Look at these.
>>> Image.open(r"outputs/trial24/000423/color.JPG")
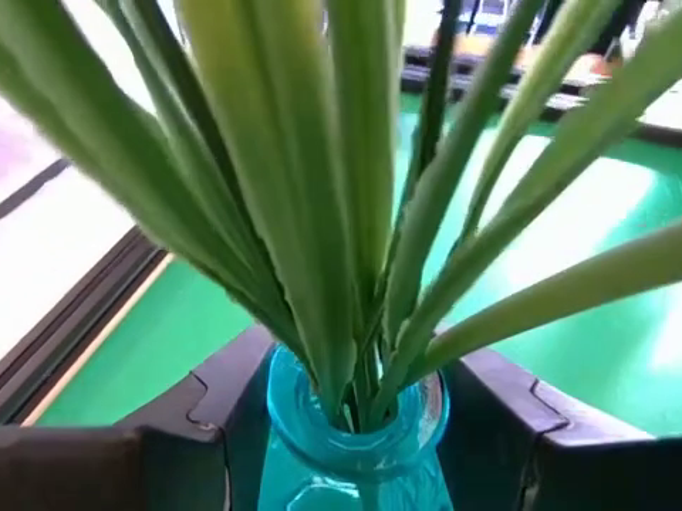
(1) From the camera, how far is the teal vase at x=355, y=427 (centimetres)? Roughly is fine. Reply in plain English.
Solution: 9 centimetres, roughly.
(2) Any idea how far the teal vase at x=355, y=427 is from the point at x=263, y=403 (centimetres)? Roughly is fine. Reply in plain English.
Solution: I get 2 centimetres.
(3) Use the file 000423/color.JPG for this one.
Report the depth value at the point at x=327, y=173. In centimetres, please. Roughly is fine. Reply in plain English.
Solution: 7 centimetres from the camera.
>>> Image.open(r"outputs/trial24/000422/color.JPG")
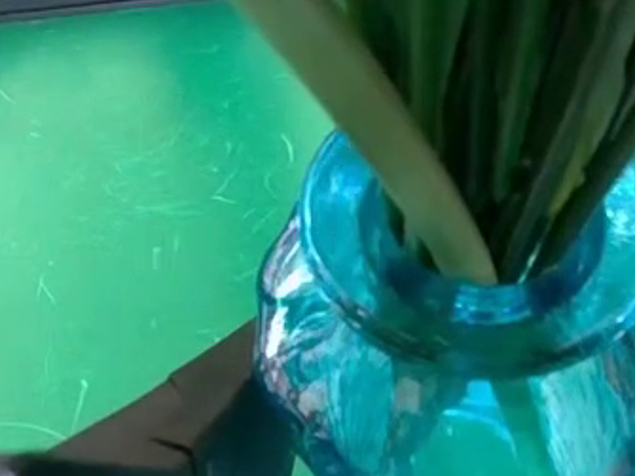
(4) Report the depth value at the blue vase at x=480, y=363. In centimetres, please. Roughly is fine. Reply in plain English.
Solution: 6 centimetres, roughly.
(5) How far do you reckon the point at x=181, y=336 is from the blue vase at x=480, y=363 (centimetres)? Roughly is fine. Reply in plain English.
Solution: That's roughly 21 centimetres.
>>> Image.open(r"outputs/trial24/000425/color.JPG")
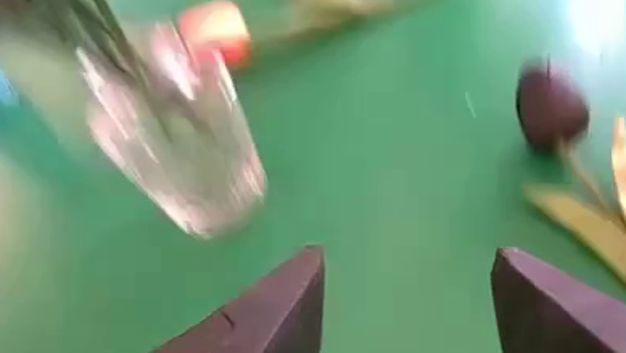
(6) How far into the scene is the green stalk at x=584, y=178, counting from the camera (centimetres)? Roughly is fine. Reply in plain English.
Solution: Roughly 27 centimetres from the viewpoint.
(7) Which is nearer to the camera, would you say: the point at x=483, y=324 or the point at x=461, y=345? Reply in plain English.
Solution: That would be the point at x=483, y=324.
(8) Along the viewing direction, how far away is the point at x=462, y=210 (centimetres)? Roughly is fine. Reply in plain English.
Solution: Approximately 27 centimetres.
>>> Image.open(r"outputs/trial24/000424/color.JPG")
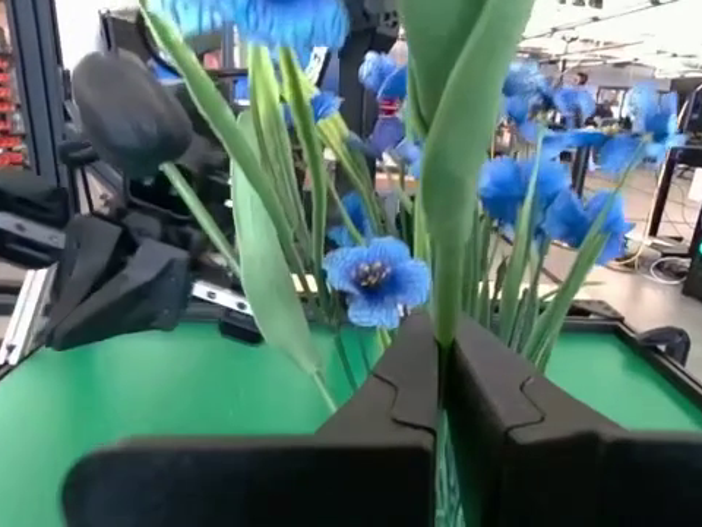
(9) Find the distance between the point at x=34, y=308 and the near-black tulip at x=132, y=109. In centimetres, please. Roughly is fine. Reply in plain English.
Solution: Estimated: 47 centimetres.
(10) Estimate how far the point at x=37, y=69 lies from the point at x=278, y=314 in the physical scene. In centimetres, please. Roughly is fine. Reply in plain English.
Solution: I get 53 centimetres.
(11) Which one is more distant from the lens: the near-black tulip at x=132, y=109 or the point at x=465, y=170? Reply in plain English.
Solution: It would be the near-black tulip at x=132, y=109.
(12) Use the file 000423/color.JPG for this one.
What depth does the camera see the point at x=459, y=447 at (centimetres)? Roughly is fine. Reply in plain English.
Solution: 8 centimetres.
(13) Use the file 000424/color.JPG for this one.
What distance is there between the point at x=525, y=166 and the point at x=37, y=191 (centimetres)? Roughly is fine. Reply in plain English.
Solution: 27 centimetres or so.
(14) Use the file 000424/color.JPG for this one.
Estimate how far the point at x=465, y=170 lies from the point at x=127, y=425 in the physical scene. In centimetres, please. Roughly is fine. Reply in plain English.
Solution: I get 43 centimetres.
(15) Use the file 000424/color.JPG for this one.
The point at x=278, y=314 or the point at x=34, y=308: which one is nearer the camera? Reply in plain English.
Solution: It's the point at x=278, y=314.
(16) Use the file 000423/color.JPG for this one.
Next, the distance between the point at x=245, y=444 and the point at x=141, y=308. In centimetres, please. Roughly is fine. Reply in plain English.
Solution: approx 18 centimetres
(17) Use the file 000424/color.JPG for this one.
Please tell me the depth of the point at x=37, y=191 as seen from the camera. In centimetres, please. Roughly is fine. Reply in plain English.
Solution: Depth: 29 centimetres.
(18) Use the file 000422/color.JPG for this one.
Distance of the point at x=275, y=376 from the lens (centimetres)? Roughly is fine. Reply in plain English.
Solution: Roughly 8 centimetres from the viewpoint.
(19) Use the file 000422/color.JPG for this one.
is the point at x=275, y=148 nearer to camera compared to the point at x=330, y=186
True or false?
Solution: false
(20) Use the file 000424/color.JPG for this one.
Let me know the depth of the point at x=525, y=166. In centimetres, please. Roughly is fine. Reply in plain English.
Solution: Depth: 16 centimetres.
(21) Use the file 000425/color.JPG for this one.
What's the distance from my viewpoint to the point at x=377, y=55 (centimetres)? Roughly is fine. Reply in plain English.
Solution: 37 centimetres, roughly.
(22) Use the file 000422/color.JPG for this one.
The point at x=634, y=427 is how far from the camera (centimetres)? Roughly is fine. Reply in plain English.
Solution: Close to 6 centimetres.
